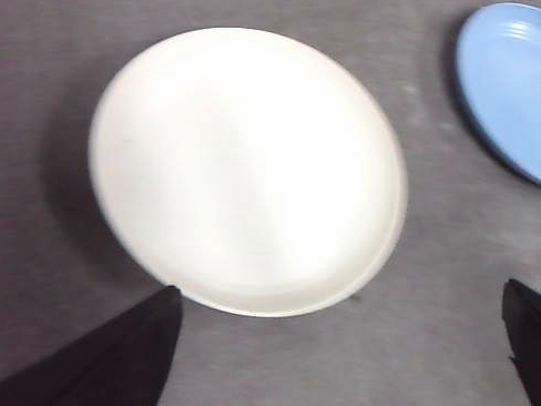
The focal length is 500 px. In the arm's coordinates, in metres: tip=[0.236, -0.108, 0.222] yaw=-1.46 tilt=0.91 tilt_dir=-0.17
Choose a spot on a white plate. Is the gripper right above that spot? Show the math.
White plate: pixel (247, 171)
Where the gripper would land: (229, 390)
Error right in the image ≈ -0.003 m
Error up in the image ≈ 0.139 m
Image right, in the arm's axes = (cos(yaw), sin(yaw)) = (cos(-1.46), sin(-1.46)) = (0.111, -0.994)
Image up, in the arm's axes = (-sin(yaw), cos(yaw)) = (0.994, 0.111)
Move = error right * image right + error up * image up = -0.003 * (0.111, -0.994) + 0.139 * (0.994, 0.111) = (0.138, 0.018) m
Target = tip + move = (0.236, -0.108) + (0.138, 0.018) = (0.374, -0.090) m
Distance to move = sqrt(0.138^2 + 0.018^2) = 0.139 m
Lined up (within 0.02 m)? 0.139 >= 0.02, so no
